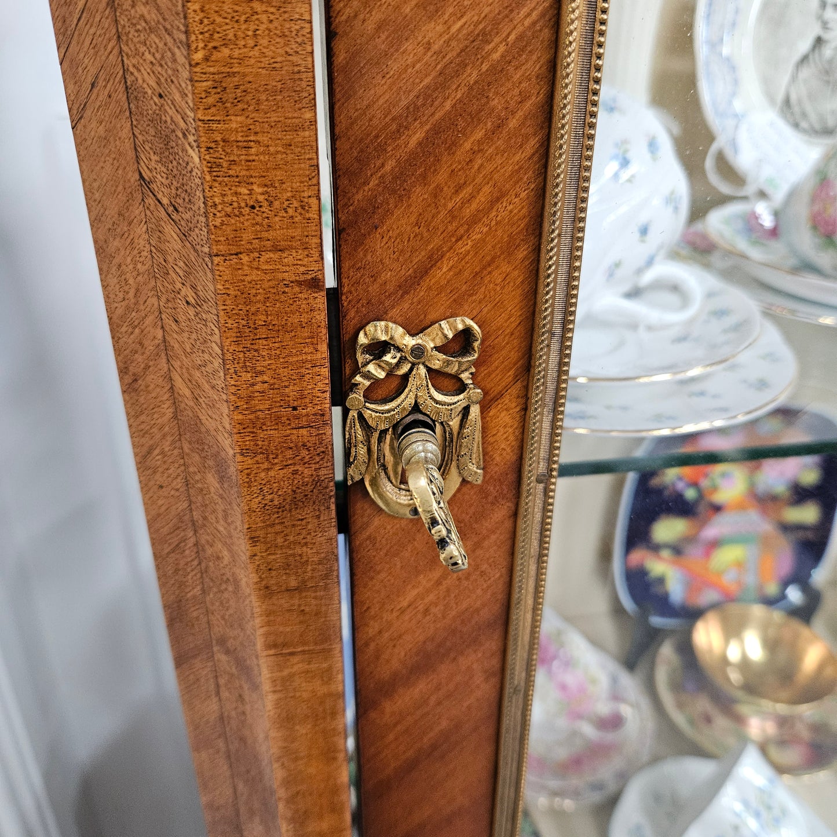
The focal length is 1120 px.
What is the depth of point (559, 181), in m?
0.303
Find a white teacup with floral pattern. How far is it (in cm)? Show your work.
Location: (633, 216)
Edges: (629, 96), (635, 324)
Size in the image = sqrt((635 - 629)^2 + (324 - 96)^2) = 228 px
Actual size: about 6.8 cm
Distance = focal length * actual size / size in the image = 1120 * 6.8 / 228 = 33.4 cm
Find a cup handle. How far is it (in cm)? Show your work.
Location: (649, 311)
Edges: (597, 315), (699, 285)
Size in the image = sqrt((699 - 597)^2 + (315 - 285)^2) = 106 px
Actual size: about 3.4 cm
Distance = focal length * actual size / size in the image = 1120 * 3.4 / 106 = 35.9 cm
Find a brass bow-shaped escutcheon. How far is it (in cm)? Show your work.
Location: (416, 425)
Edges: (401, 327), (446, 566)
Size in the image = sqrt((446 - 401)^2 + (566 - 327)^2) = 243 px
Actual size: about 7.0 cm
Distance = focal length * actual size / size in the image = 1120 * 7.0 / 243 = 32.3 cm
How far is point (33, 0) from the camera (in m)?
0.405
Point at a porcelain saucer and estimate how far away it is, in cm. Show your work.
Location: (688, 395)
Edges: (564, 423), (795, 372)
Size in the image = sqrt((795 - 564)^2 + (423 - 372)^2) = 237 px
Actual size: about 8.1 cm
Distance = focal length * actual size / size in the image = 1120 * 8.1 / 237 = 38.3 cm
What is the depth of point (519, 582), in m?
0.360
